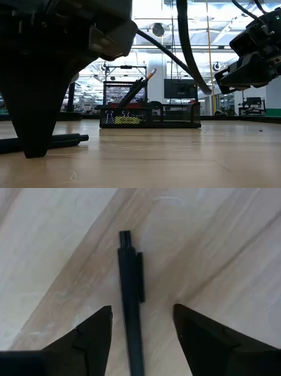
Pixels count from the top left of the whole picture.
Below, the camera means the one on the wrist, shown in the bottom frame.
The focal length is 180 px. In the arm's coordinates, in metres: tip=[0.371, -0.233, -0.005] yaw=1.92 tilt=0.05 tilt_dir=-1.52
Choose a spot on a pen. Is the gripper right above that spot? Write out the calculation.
Pen: pixel (129, 288)
Where the gripper would land: (141, 305)
Offset right in the picture ≈ -0.008 m
Offset up in the picture ≈ 0.011 m
Picture right, in the arm's axes = (cos(yaw), sin(yaw)) = (cos(1.92), sin(1.92)) = (-0.342, 0.940)
Picture up, in the arm's axes = (-sin(yaw), cos(yaw)) = (-0.940, -0.342)
Move = offset right × picture right + offset up × picture up = -0.008 × (-0.342, 0.940) + 0.011 × (-0.940, -0.342) = (-0.008, -0.011) m
Target = tip + move = (0.371, -0.233) + (-0.008, -0.011) = (0.363, -0.244) m
Distance to move = √((-0.008)² + (-0.011)²) = 0.014 m
Lined up (within 0.02 m)? 0.014 < 0.02, so yes
